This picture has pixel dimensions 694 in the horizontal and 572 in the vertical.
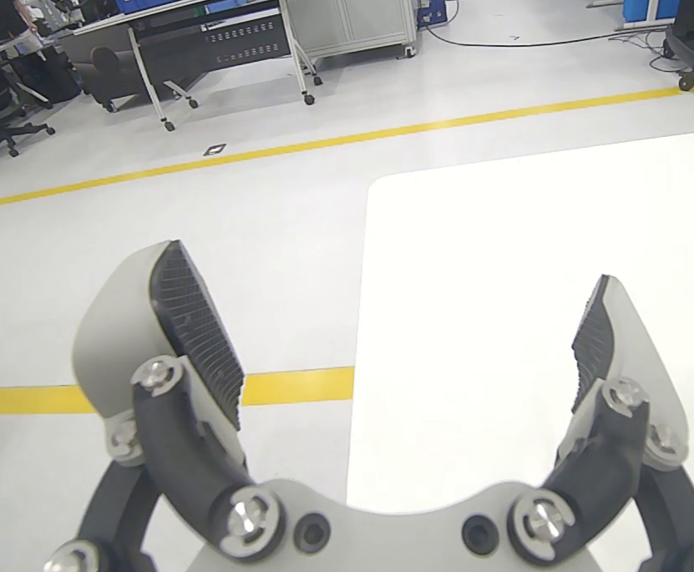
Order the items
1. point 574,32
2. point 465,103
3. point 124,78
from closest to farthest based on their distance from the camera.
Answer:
1. point 465,103
2. point 574,32
3. point 124,78

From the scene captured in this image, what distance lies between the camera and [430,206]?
456mm

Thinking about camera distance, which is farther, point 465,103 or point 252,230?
point 465,103

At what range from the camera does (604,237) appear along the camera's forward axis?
1.172 feet

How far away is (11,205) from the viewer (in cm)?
268.8

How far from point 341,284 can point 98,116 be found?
336.4cm

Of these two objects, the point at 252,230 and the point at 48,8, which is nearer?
the point at 252,230

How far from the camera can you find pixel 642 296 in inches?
12.00

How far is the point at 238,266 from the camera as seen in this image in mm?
1657

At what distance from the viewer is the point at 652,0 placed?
2.24 meters

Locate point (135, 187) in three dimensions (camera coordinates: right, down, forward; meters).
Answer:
(-1.209, -0.567, 2.394)

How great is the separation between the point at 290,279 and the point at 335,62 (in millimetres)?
2402

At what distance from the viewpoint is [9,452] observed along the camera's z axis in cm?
133.6

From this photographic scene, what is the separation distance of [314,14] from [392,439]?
3.28m

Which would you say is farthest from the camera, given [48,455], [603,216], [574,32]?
[574,32]

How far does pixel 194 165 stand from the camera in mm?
2425

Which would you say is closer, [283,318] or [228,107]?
[283,318]

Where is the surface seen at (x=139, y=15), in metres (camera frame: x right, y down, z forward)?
(-1.239, -1.596, 2.350)

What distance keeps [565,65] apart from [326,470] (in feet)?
8.51

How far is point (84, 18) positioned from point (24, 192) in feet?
4.28

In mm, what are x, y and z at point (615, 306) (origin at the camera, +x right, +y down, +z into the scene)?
(71, 6, 98)

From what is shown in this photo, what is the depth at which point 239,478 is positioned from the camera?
0.08 metres

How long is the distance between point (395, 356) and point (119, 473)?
0.27 m
